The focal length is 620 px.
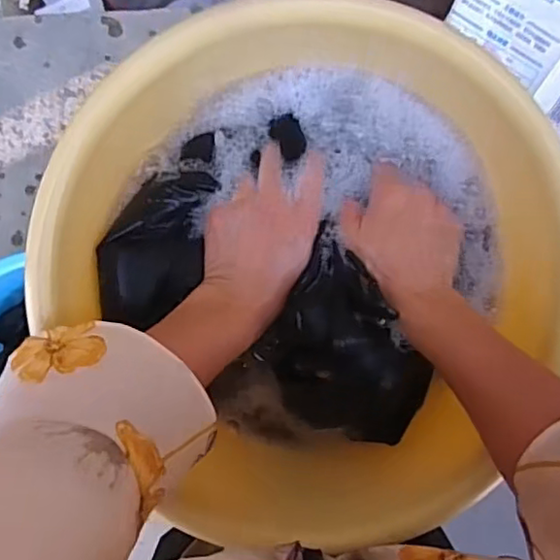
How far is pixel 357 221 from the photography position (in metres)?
0.48

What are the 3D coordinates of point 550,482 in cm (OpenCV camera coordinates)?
(15.7, 11.9, 34.9)

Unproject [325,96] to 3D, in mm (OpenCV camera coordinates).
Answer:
(36, -135, 476)

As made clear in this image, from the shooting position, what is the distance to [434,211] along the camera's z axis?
19.02 inches

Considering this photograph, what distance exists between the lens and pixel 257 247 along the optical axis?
47.1 centimetres

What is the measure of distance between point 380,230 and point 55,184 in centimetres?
22.8

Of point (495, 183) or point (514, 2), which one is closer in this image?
point (495, 183)

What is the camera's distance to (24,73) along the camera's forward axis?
937 mm

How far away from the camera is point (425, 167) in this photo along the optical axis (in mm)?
484

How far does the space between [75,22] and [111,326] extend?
2.370 feet

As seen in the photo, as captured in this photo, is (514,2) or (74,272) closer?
(74,272)

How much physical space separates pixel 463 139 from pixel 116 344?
0.29 meters

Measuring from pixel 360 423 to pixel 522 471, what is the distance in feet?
0.46

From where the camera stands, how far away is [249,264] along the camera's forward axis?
1.535ft

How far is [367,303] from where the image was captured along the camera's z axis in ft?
1.53

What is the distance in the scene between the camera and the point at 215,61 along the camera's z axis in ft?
1.48

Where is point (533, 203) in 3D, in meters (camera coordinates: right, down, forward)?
(0.184, -0.053, 0.448)

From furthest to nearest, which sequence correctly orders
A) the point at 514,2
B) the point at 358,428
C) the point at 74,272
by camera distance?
the point at 514,2 > the point at 358,428 > the point at 74,272

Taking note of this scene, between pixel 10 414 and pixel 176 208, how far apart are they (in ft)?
0.66

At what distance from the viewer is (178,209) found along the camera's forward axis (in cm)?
47.9

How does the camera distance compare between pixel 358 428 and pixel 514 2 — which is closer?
pixel 358 428

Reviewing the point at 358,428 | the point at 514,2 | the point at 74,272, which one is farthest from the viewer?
the point at 514,2

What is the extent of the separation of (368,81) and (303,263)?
14.3cm
